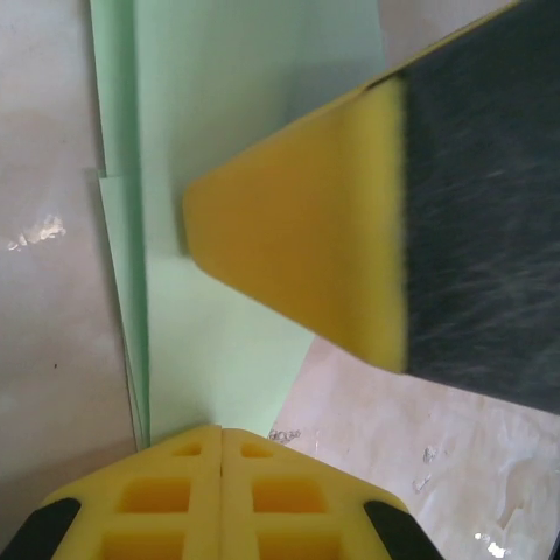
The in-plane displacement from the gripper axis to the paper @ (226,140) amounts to 0.1 cm right and 5.7 cm up.
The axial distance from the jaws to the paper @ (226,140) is 3.1 cm.
